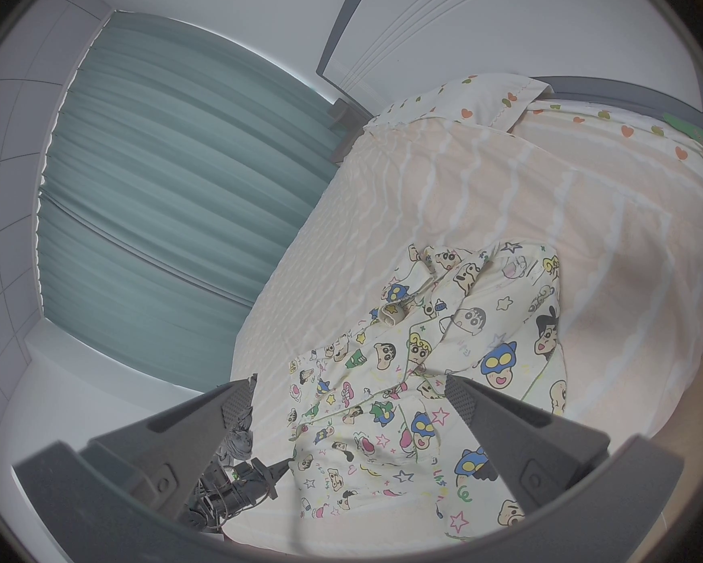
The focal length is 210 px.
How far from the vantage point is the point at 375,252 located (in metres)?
0.506

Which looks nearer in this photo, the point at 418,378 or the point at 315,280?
the point at 418,378

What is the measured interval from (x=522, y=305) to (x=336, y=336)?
395 millimetres

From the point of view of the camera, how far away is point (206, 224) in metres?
1.325

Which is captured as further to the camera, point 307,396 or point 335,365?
point 307,396

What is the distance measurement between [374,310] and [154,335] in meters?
2.291

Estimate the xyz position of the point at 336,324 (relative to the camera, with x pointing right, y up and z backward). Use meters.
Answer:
(-0.037, -0.110, -0.525)

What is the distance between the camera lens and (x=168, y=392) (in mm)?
1735

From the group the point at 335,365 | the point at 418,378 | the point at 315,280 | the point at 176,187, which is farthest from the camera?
the point at 176,187

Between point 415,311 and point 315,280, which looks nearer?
point 415,311

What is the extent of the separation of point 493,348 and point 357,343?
260mm

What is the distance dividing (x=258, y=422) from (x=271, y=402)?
0.418ft

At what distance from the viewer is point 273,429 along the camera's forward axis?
552 millimetres

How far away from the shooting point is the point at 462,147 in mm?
301

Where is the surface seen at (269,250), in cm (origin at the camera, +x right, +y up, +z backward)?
(-66.0, 24.6, -159.9)

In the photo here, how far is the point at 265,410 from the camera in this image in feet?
2.146

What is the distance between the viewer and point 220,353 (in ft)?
6.098

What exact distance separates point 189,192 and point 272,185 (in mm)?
622

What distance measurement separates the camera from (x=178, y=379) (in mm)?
1810

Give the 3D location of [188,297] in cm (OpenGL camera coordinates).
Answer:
(-140.8, -14.5, -150.5)

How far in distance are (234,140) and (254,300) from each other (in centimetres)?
129.7

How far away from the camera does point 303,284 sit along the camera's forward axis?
0.840 metres

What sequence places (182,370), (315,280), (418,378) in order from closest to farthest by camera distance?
(418,378) → (315,280) → (182,370)
